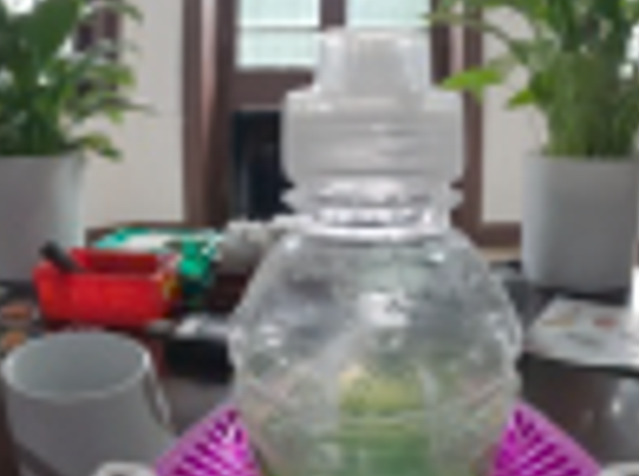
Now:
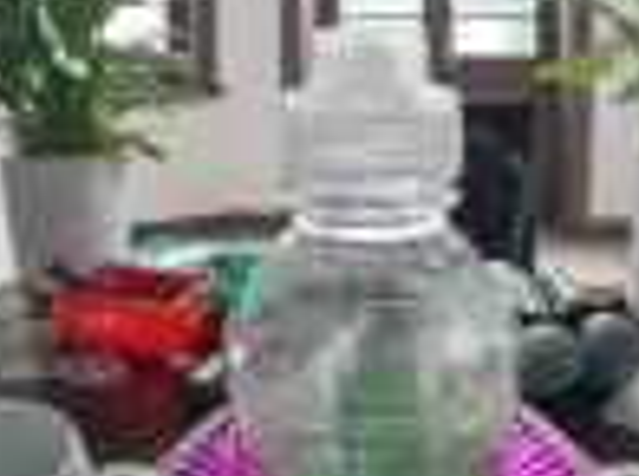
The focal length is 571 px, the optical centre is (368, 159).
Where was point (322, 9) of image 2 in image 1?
[222, 23]
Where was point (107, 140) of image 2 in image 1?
[70, 142]
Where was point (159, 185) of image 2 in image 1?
hidden
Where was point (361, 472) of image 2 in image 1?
moved
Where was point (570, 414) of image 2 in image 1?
hidden
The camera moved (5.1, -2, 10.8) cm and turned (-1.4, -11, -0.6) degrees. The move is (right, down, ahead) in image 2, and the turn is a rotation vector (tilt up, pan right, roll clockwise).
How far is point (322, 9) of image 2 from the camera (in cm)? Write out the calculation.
Match in image 1: (222, 23)
Lens distortion: too large to triangulate
Estimated depth ≈ 370.4 cm
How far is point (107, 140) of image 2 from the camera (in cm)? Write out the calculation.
Match in image 1: (70, 142)
Lens distortion: too large to triangulate
Estimated depth ≈ 59.6 cm
